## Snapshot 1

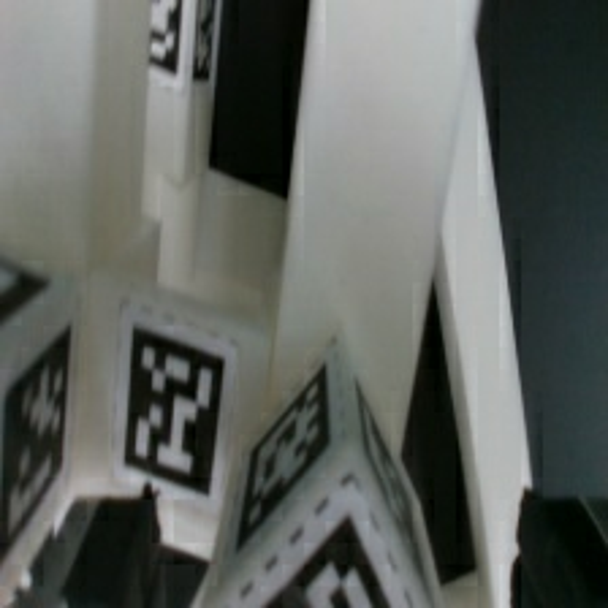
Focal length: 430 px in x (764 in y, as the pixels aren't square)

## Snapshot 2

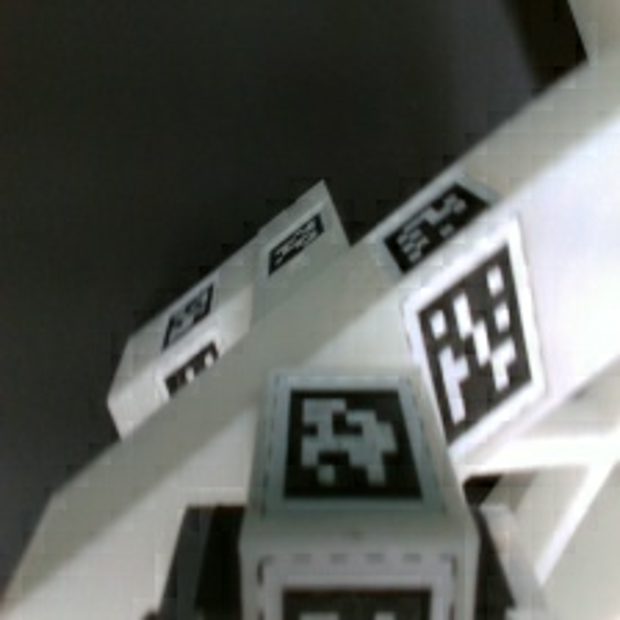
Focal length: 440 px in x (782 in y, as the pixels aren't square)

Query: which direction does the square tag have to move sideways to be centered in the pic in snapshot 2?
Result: left
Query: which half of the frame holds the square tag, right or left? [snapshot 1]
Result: left
